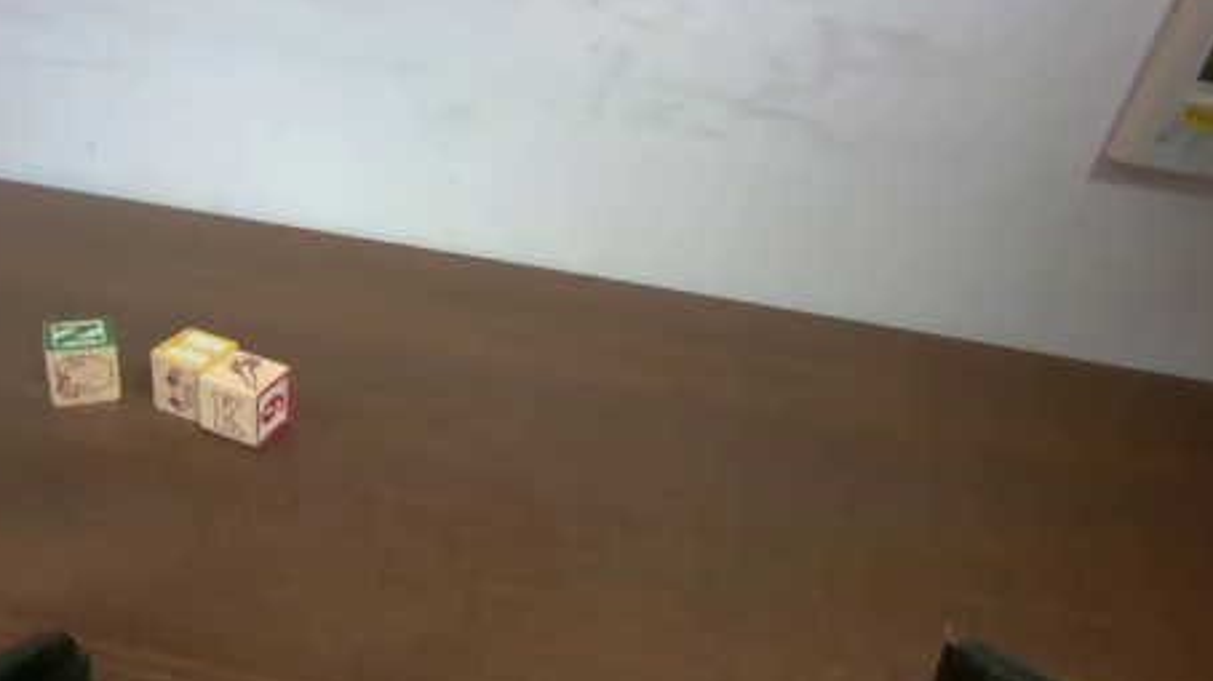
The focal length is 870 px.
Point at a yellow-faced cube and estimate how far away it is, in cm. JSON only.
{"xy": [196, 348], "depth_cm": 41.0}
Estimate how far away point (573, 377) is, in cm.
50.0
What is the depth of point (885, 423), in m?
0.506
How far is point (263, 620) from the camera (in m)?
0.313
